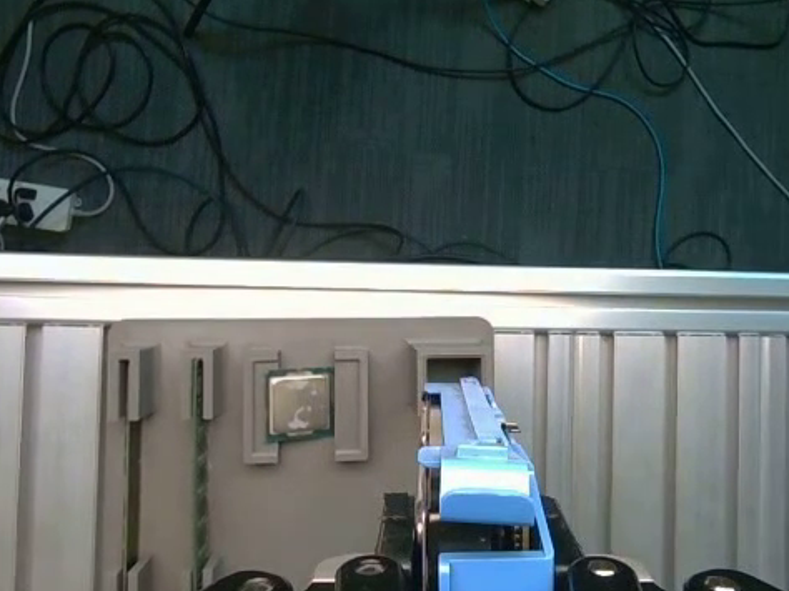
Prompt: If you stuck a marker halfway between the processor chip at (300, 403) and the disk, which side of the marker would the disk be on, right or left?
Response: Right

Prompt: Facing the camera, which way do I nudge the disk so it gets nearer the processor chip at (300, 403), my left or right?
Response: Right

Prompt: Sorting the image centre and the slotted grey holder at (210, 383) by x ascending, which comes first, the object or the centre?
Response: The object

